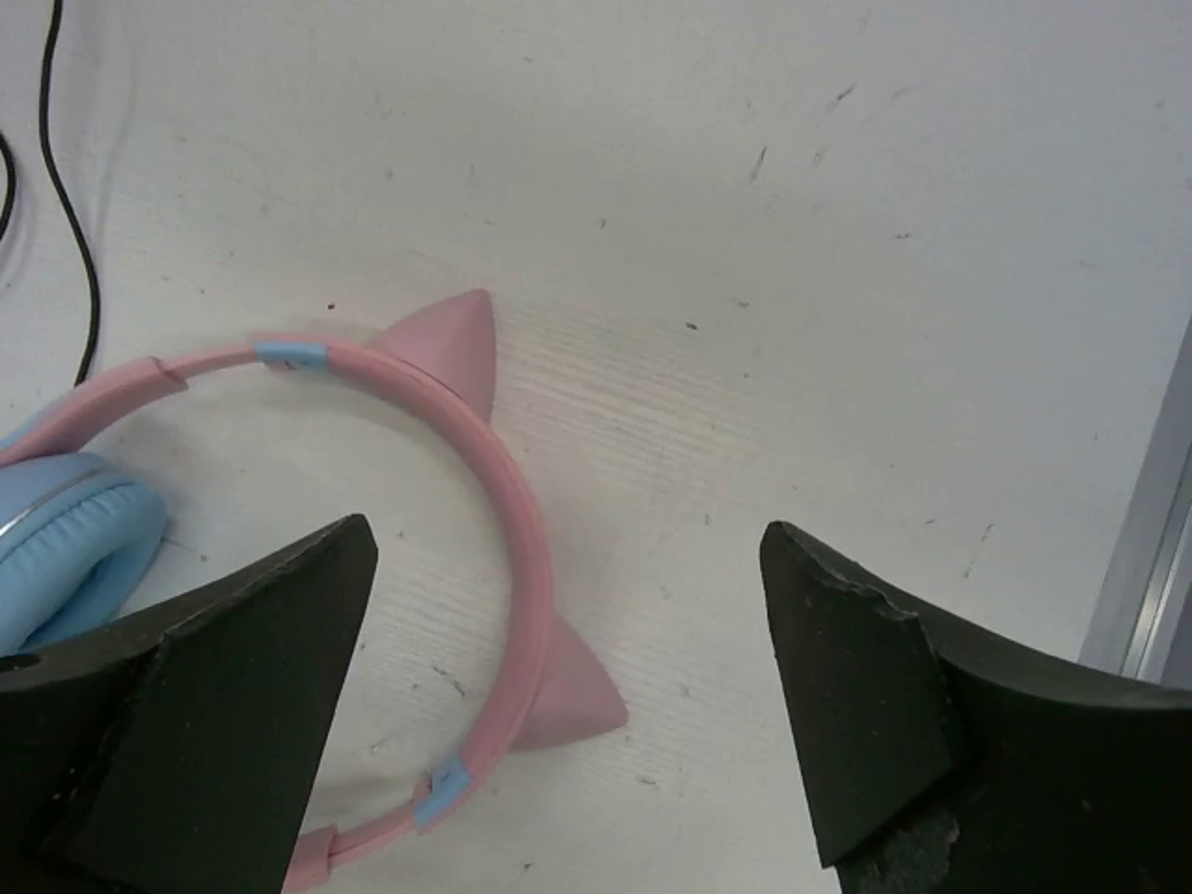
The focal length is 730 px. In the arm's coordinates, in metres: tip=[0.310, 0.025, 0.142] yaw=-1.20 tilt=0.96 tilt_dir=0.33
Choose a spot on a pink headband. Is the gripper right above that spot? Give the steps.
Pink headband: at (433, 364)
Where the gripper would land: (557, 524)
Error right in the image ≈ -0.047 m
Error up in the image ≈ 0.059 m
Image right, in the arm's axes = (cos(yaw), sin(yaw)) = (cos(-1.20), sin(-1.20)) = (0.362, -0.932)
Image up, in the arm's axes = (-sin(yaw), cos(yaw)) = (0.932, 0.362)
Move = error right × image right + error up × image up = -0.047 × (0.362, -0.932) + 0.059 × (0.932, 0.362) = (0.038, 0.065) m
New position = tip + move = (0.310, 0.025) + (0.038, 0.065) = (0.348, 0.090) m
Length of the move = √(0.038² + 0.065²) = 0.075 m
Lined up (within 0.02 m)? 0.075 ≥ 0.02, so no
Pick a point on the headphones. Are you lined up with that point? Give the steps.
Headphones: at (81, 526)
Where the gripper would land: (557, 524)
Error right in the image ≈ -0.138 m
Error up in the image ≈ -0.001 m
Image right, in the arm's axes = (cos(yaw), sin(yaw)) = (cos(-1.20), sin(-1.20)) = (0.362, -0.932)
Image up, in the arm's axes = (-sin(yaw), cos(yaw)) = (0.932, 0.362)
Move = error right × image right + error up × image up = -0.138 × (0.362, -0.932) + (-0.001) × (0.932, 0.362) = (-0.051, 0.128) m
New position = tip + move = (0.310, 0.025) + (-0.051, 0.128) = (0.259, 0.153) m
Length of the move = √((-0.051)² + 0.128²) = 0.138 m
Lined up (within 0.02 m)? 0.138 ≥ 0.02, so no
